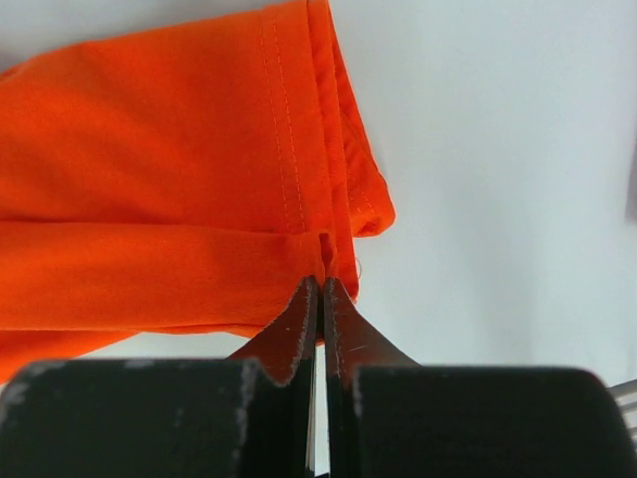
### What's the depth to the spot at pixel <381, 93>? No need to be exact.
~0.20 meters

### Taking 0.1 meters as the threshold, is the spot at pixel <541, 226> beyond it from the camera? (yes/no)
yes

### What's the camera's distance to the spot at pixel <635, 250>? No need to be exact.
~0.26 meters

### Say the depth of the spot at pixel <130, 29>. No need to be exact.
~0.18 meters

